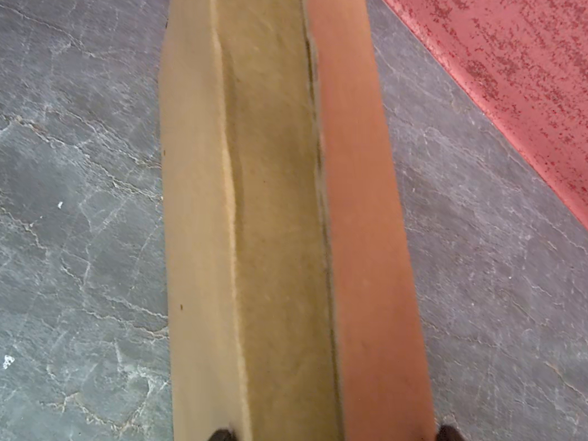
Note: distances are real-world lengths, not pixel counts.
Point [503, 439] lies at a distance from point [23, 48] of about 44 cm.
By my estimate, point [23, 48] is 25 cm from the camera.
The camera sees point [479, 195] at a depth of 37 cm.
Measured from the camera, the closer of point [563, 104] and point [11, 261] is point [11, 261].
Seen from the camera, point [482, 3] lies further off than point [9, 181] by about 15 cm.
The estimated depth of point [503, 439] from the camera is 30 cm.
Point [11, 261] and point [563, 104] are 49 cm apart.
